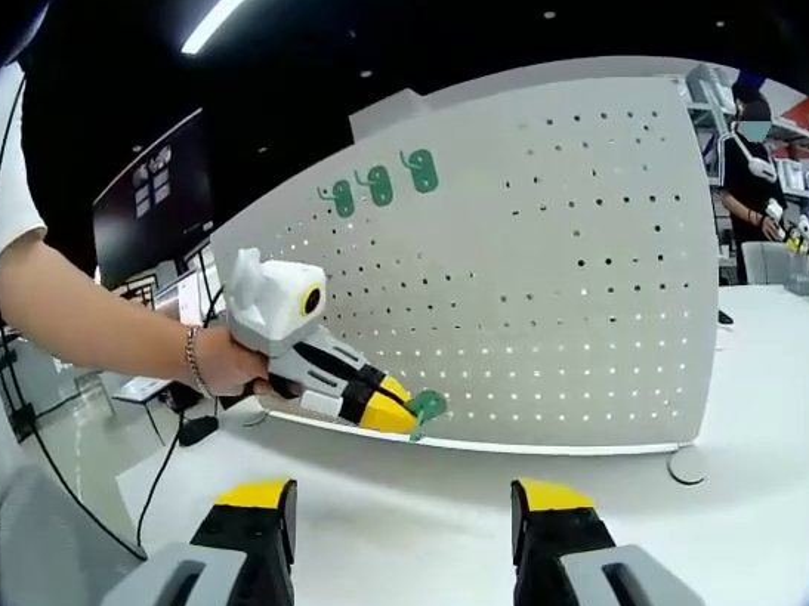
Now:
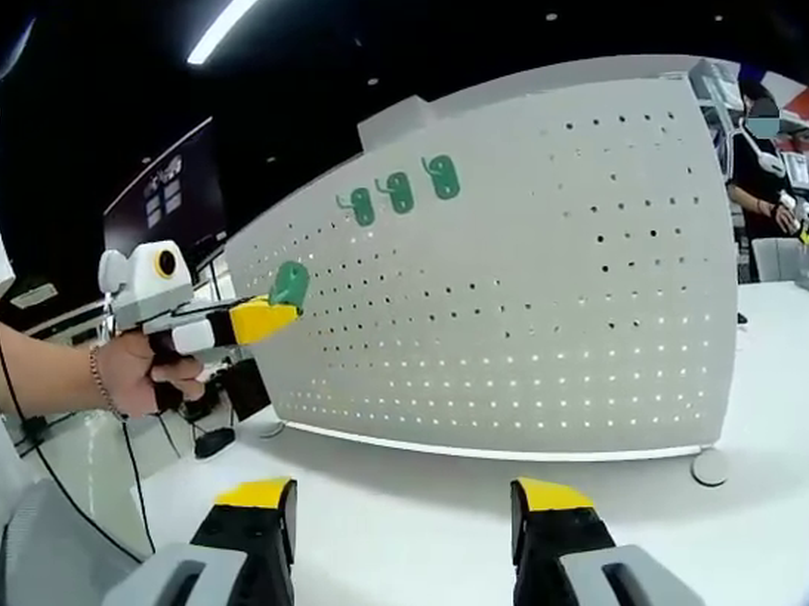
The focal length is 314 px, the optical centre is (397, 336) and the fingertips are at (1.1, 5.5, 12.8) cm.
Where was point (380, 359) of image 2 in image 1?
[358, 349]
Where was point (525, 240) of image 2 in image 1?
[502, 233]
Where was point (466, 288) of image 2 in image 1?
[442, 280]
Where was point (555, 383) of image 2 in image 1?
[530, 376]
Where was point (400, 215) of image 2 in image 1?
[379, 207]
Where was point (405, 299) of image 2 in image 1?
[383, 290]
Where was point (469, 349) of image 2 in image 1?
[445, 340]
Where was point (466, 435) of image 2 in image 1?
[444, 426]
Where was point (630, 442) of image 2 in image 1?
[606, 437]
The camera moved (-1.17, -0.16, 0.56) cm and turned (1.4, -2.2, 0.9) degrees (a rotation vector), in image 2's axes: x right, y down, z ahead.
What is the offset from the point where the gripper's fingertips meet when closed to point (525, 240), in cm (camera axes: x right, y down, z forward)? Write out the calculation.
In image 1: (502, 233)
Lens distortion: too large to triangulate
Depth by eye ≈ 25.4 cm
Right of the camera ≈ 11.4 cm
Down from the camera ≈ -8.6 cm
Offset = (right, down, depth) − fingertips = (11.4, -8.6, 25.4) − (1.1, 5.5, 12.8) = (10.3, -14.1, 12.6) cm
Would the fingertips close on that exact spot? no
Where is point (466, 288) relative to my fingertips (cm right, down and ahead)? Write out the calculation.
In image 1: (442, 280)
Lens distortion: small
Corrected for the turn = (442, 280) rotated by (-1.4, 2.2, -0.9) degrees = (453, 287)
Parallax in x = 453 − 466 = -13 px
Pixels from centre = 453 − 397 = 56 px
Depth = (focal length × move right − pixels from centre × move ahead) ÷ parallax = (314 × (-1.17) − 56 × 0.56) ÷ (-13) = (-367.38 − 31.36) ÷ (-13) = -398.74 ÷ (-13) = 30.7 cm
Right of the camera ≈ 6.9 cm
Down from the camera ≈ -4.7 cm
Offset = (right, down, depth) − fingertips = (6.9, -4.7, 30.7) − (1.1, 5.5, 12.8) = (5.8, -10.2, 17.9) cm
Would the fingertips close on that exact spot? no
